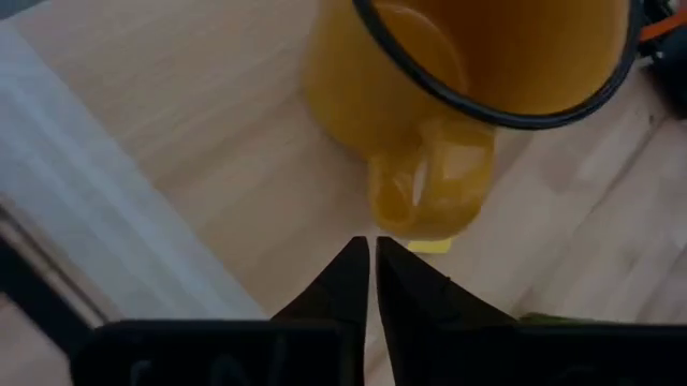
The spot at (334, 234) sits 0.178 metres from the camera.
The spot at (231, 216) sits 0.164 metres from the camera.
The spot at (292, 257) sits 0.170 metres from the camera.
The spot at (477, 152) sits 0.116 metres from the camera.
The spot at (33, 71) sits 0.148 metres from the camera.
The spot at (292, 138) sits 0.178 metres from the camera.
